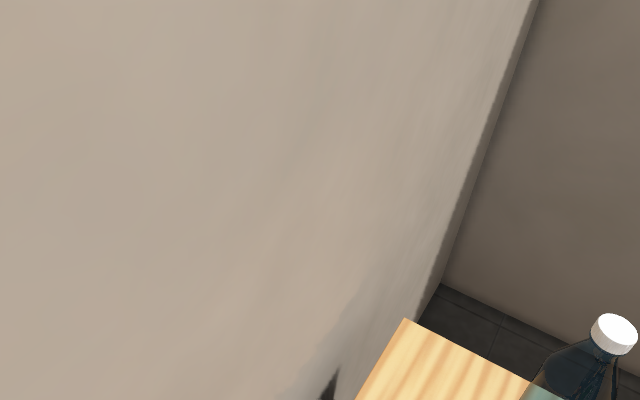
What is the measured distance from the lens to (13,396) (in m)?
0.22

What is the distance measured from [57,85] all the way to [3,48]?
0.02 m

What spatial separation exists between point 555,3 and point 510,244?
69.9 cm

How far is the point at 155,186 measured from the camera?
0.823 feet

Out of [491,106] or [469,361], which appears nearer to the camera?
[469,361]

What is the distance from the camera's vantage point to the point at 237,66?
0.886 ft

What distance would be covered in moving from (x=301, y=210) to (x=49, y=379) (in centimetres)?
23.0

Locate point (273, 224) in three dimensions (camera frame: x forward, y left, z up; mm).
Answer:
(388, 35, -19)

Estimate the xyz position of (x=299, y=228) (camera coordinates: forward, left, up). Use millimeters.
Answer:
(437, 18, -24)

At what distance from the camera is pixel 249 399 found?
1.642 ft

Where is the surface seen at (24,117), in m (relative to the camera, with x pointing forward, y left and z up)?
(0.176, 0.102, 0.028)

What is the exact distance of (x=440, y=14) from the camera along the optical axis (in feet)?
1.79

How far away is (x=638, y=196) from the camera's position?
1.27 metres

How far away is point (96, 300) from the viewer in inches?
9.69

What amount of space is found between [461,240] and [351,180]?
120.4 centimetres

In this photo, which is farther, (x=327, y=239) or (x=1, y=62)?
(x=327, y=239)

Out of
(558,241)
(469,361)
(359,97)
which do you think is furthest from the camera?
(558,241)

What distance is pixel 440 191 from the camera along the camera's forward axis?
1009 millimetres

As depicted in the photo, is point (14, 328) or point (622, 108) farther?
point (622, 108)

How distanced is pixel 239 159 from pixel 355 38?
0.14 metres

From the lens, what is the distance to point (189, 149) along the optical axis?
26.3cm

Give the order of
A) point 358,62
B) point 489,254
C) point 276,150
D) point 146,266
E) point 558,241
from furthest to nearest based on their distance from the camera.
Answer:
point 489,254 > point 558,241 > point 358,62 > point 276,150 > point 146,266

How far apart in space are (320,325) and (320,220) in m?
0.20
